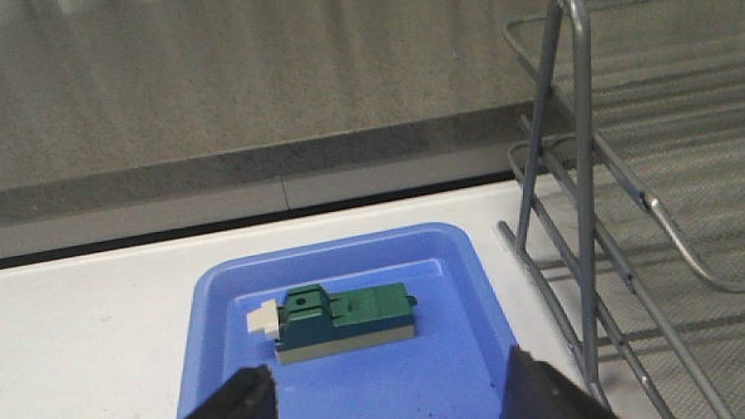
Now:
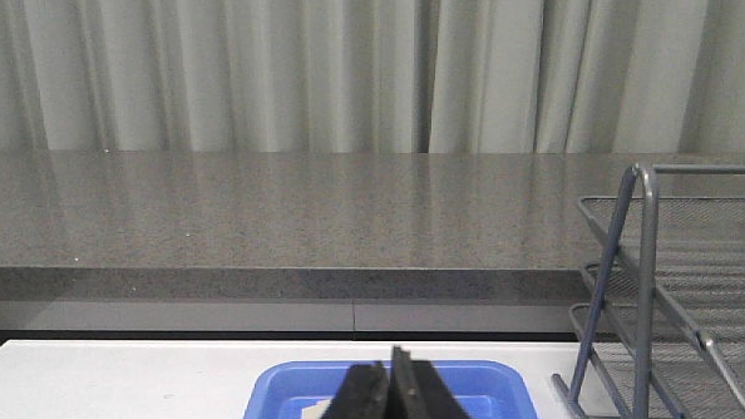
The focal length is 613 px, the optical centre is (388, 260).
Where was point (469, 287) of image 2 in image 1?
[401, 143]
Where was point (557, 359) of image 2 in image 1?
[500, 203]
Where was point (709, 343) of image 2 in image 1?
[654, 202]
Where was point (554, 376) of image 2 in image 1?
[500, 224]
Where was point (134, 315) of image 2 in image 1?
[45, 235]
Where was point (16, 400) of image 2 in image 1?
out of view
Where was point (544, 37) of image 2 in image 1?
out of view
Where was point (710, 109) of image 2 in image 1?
out of view
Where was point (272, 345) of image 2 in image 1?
[203, 241]
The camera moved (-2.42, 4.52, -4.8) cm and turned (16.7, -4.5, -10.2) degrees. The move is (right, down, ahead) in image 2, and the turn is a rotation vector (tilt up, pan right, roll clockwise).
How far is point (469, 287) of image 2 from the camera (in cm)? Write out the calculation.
Same point in image 1: (401, 143)
Lens distortion: small
Corrected for the turn = (401, 143) rotated by (-16.7, 4.5, 10.2) degrees = (454, 331)
Shift in y = 331 − 287 = 44 px
Pixels from centre = 331 − 260 = 71 px
Depth = (focal length × move down − pixels from centre × move ahead) / shift = (613 × 4.52 − 71 × (-4.8)) / 44 = (2770.76 − (-340.8)) / 44 = 3111.56 / 44 = 70.7 cm
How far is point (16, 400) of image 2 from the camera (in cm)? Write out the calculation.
Same point in image 1: out of view, so can't triangulate
Depth ≈ 63.4 cm
